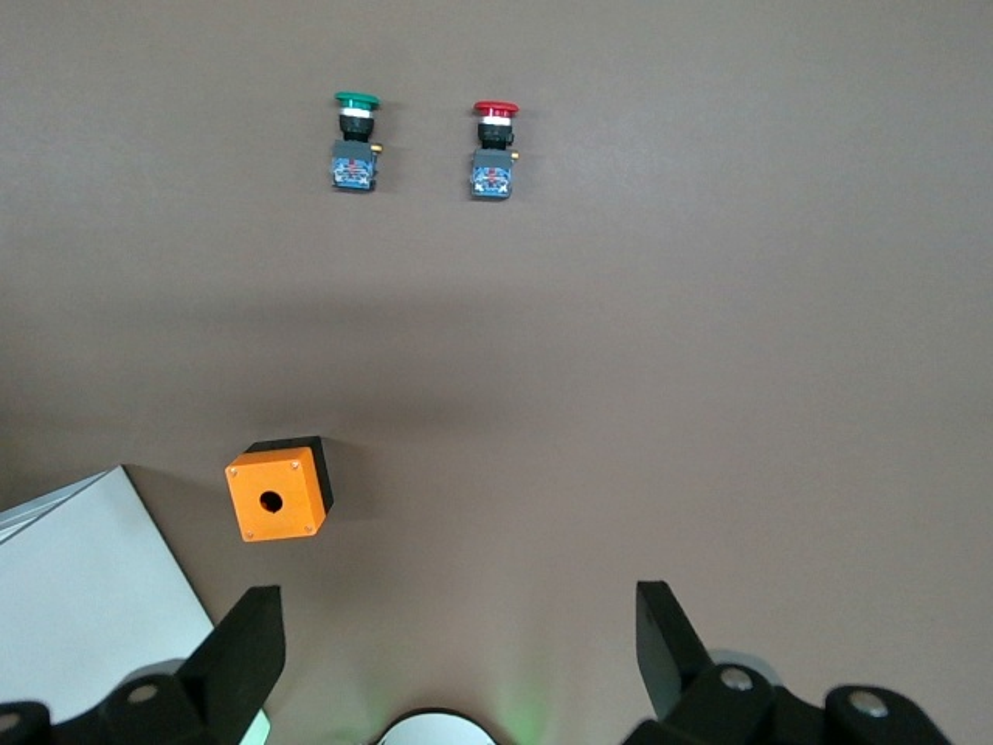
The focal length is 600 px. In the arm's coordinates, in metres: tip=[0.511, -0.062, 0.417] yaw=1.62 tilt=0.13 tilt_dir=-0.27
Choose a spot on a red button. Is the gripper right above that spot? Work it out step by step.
Red button: pixel (497, 148)
Going straight down, the gripper lands at: (502, 330)
Error right in the image: about -0.003 m
Error up in the image: about 0.163 m
Image right, in the arm's axes = (cos(yaw), sin(yaw)) = (cos(1.62), sin(1.62)) = (-0.049, 0.999)
Image up, in the arm's axes = (-sin(yaw), cos(yaw)) = (-0.999, -0.049)
Move = error right * image right + error up * image up = -0.003 * (-0.049, 0.999) + 0.163 * (-0.999, -0.049) = (-0.163, -0.011) m
New position = tip + move = (0.511, -0.062) + (-0.163, -0.011) = (0.348, -0.073) m
Distance to move = sqrt((-0.163)^2 + (-0.011)^2) = 0.163 m
Lined up (within 0.02 m)? 0.163 >= 0.02, so no
